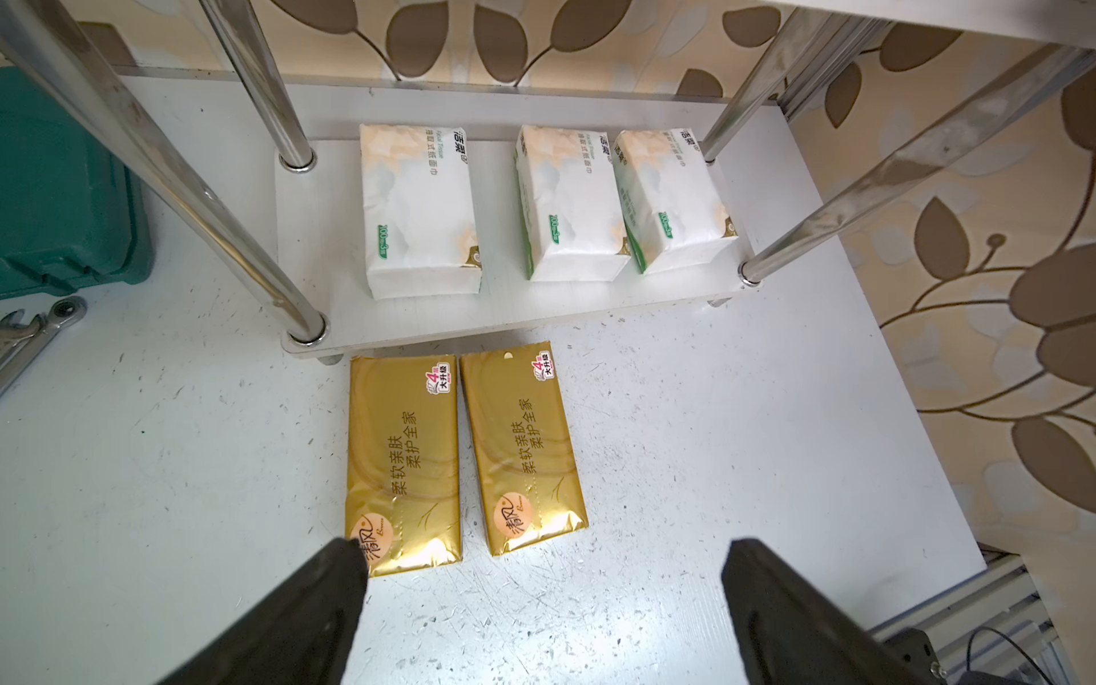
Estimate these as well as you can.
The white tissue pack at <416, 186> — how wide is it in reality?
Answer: ~8 centimetres.
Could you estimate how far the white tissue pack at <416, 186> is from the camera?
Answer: ~31 centimetres.
